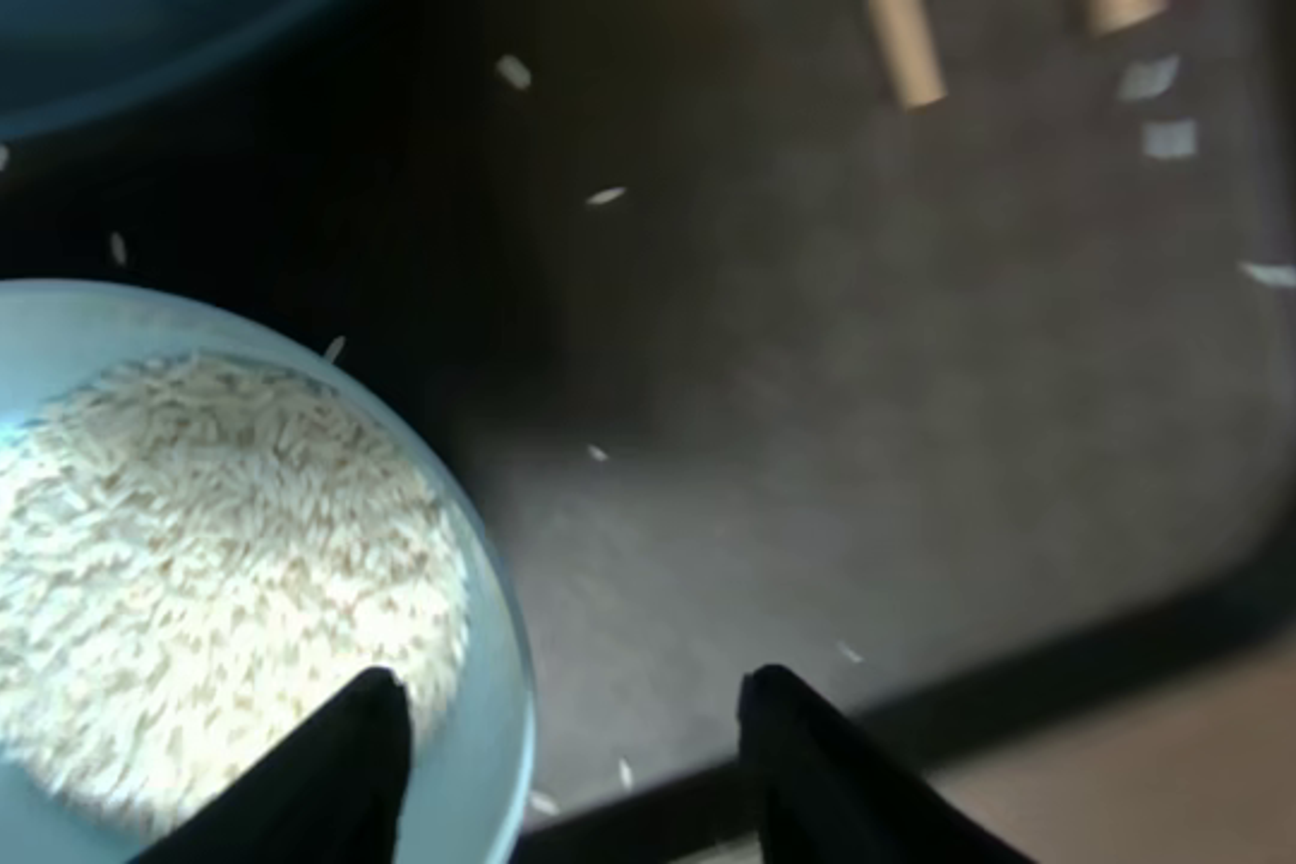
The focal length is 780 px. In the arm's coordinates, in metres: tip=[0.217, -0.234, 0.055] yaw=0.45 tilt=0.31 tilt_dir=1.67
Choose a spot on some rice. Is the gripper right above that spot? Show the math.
Rice: pixel (202, 550)
Where the gripper would land: (528, 553)
Gap right in the picture ≈ -0.059 m
Gap up in the picture ≈ 0.005 m
Picture right, in the arm's axes = (cos(yaw), sin(yaw)) = (cos(0.45), sin(0.45)) = (0.900, 0.435)
Picture up, in the arm's axes = (-sin(yaw), cos(yaw)) = (-0.435, 0.900)
Move = gap right · picture right + gap up · picture up = -0.059 · (0.900, 0.435) + 0.005 · (-0.435, 0.900) = (-0.055, -0.021) m
Target = tip + move = (0.217, -0.234) + (-0.055, -0.021) = (0.162, -0.255) m
Length of the move = √((-0.055)² + (-0.021)²) = 0.059 m
Lined up (within 0.02 m)? 0.059 ≥ 0.02, so no
